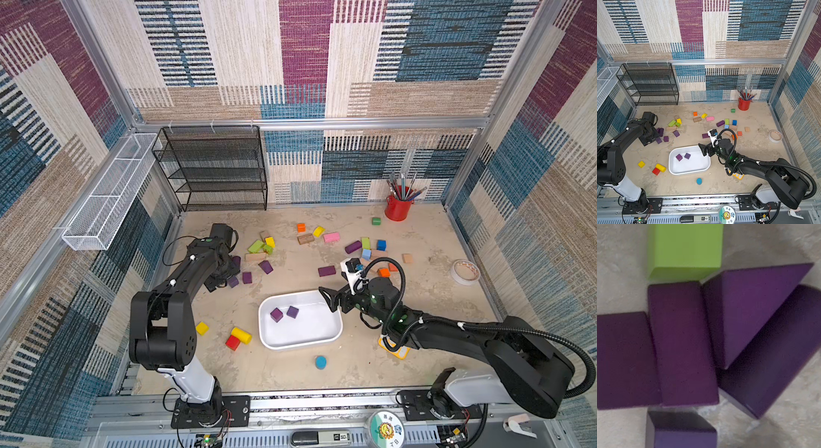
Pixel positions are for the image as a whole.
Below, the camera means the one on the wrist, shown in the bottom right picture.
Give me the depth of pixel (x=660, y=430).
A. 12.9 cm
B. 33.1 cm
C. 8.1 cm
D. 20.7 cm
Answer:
A.
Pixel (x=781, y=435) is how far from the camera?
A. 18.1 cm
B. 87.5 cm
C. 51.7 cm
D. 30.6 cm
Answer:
A.
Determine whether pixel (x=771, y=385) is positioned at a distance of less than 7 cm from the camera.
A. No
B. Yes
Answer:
A.
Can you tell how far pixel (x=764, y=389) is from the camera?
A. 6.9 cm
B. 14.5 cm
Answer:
B.
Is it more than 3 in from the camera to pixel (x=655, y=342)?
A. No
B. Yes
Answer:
B.
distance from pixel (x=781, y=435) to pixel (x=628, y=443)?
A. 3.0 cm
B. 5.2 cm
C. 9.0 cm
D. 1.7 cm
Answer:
C.
